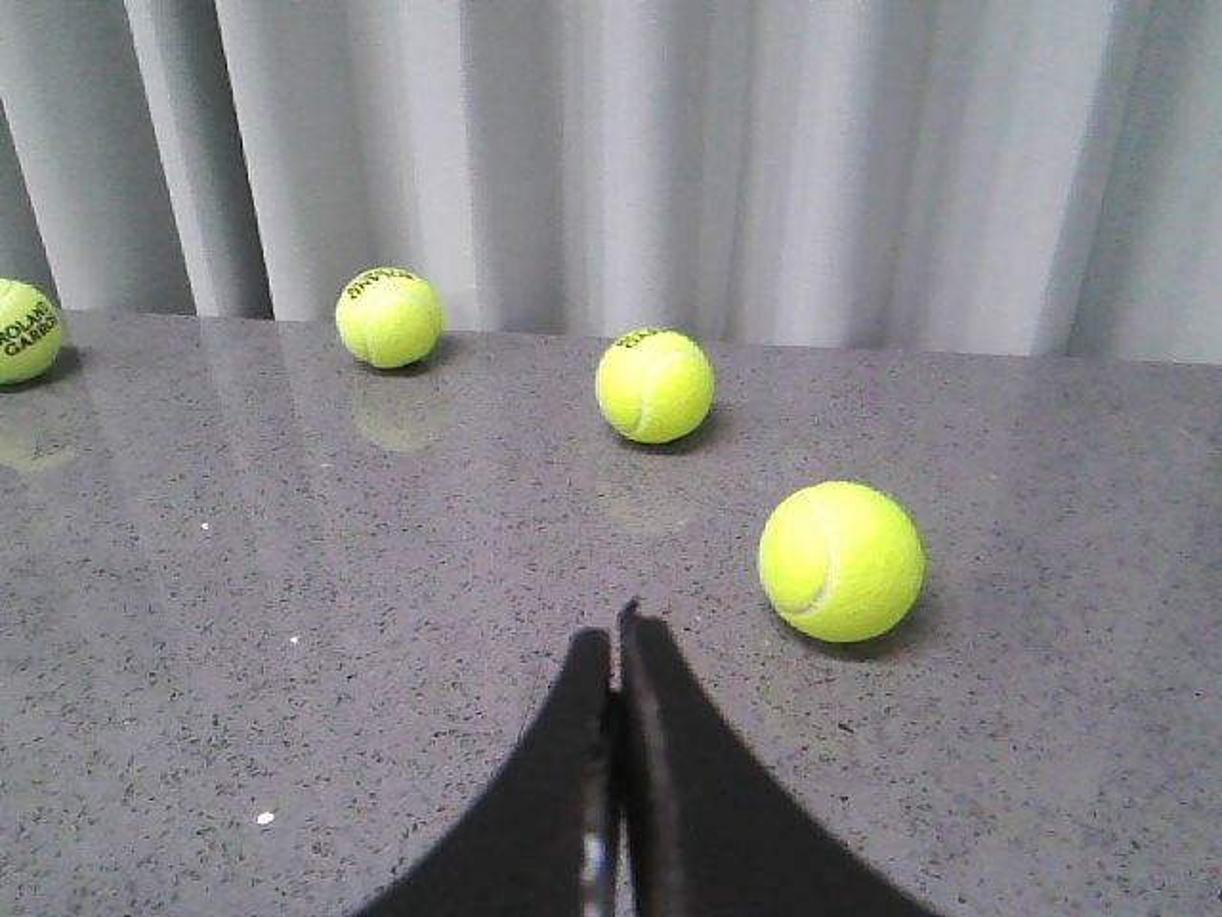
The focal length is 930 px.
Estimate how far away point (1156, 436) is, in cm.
55.1
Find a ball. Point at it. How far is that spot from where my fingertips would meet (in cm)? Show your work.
Where the fingertips would meet: at (623, 692), depth ≈ 11.7 cm
Ball: at (842, 554), depth ≈ 36.6 cm
Forward = object depth - fingertip depth = 36.6 - 11.7 = 24.9 cm
Right of the fingertips ≈ 8.7 cm
Down from the fingertips ≈ 1.4 cm
Straight-line distance = √(forward² + right² + down²) = √(24.9² + 8.7² + 1.4²) = 26.4 cm
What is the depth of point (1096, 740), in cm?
34.6
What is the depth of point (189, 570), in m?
0.445
